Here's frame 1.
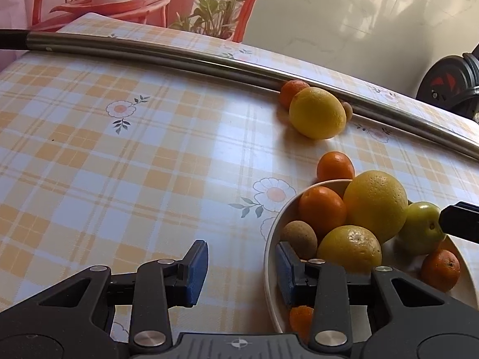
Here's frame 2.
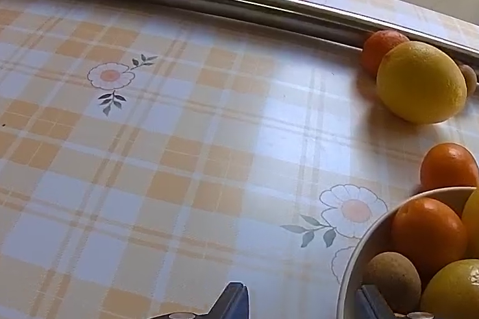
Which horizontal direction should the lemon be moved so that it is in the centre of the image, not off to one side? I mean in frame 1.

left

